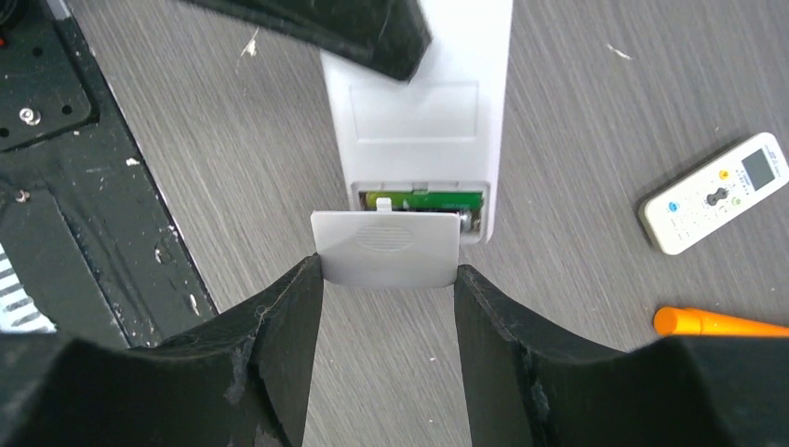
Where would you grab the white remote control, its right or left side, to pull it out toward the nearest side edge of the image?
right
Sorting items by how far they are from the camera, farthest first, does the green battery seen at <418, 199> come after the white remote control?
yes
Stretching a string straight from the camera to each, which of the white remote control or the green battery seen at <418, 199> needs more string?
the white remote control
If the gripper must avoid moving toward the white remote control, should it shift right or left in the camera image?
left
